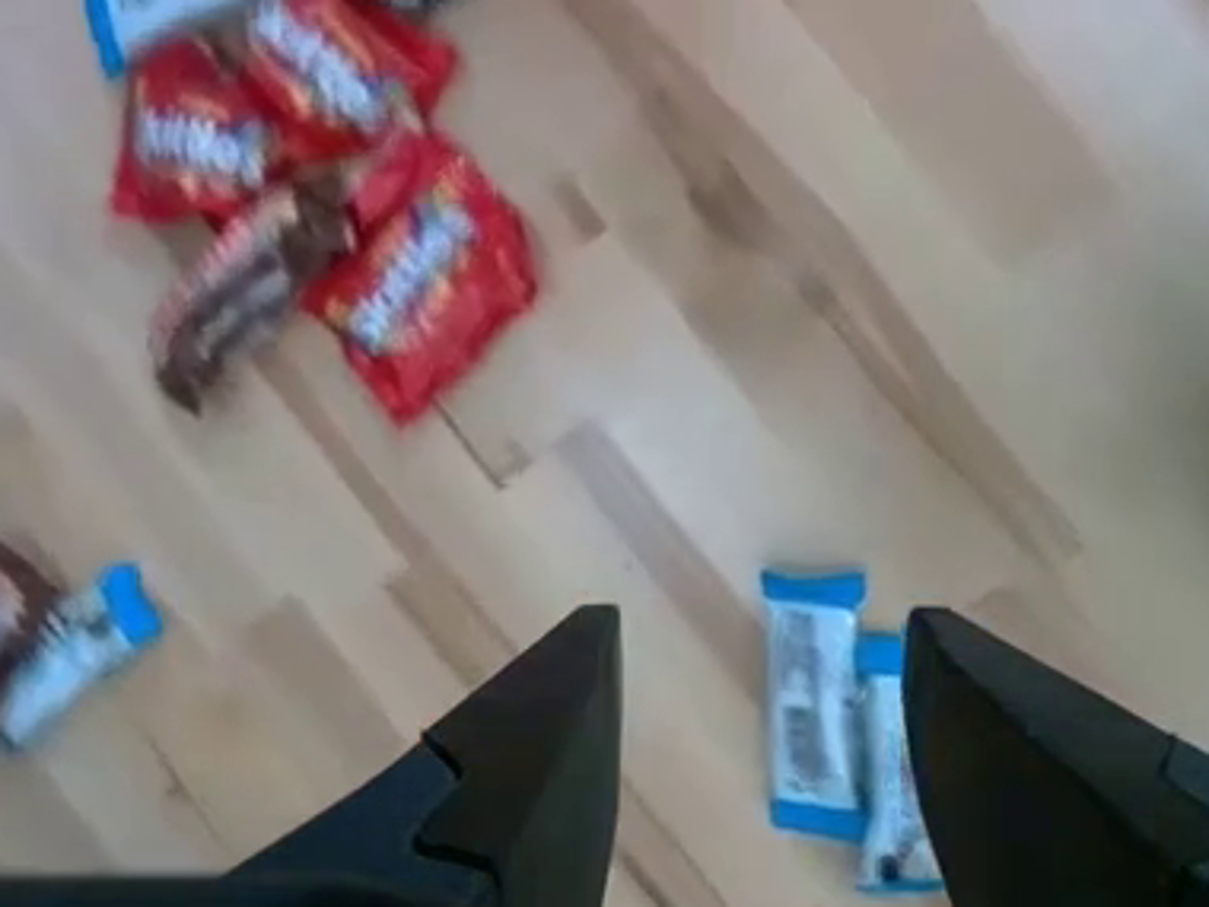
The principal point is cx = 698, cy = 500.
Operator: x, y, z in cm of the red candy packet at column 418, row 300 relative to the camera (x right, y down, z forward)?
Robot: (-9.3, -6.4, 34.9)
